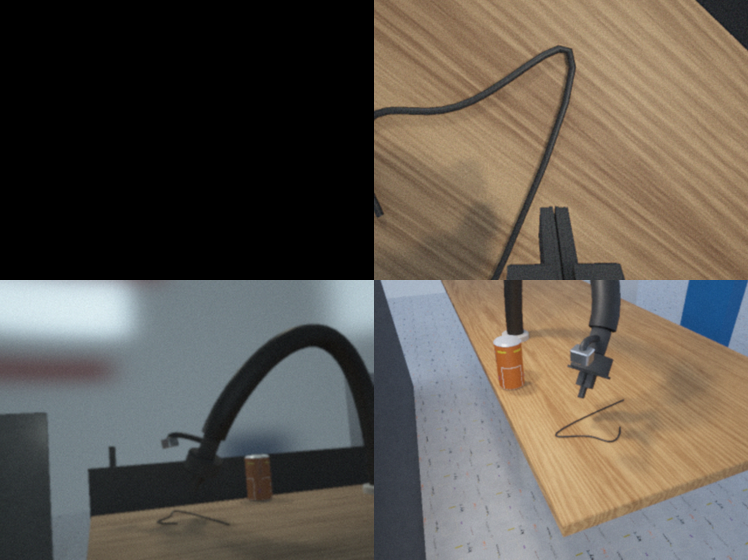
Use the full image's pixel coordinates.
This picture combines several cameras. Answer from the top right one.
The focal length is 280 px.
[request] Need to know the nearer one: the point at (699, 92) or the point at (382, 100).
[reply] the point at (382, 100)
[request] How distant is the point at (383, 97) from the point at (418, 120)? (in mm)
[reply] 21 mm
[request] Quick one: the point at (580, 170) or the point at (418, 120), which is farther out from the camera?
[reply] the point at (580, 170)
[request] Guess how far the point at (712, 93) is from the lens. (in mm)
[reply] 182 mm
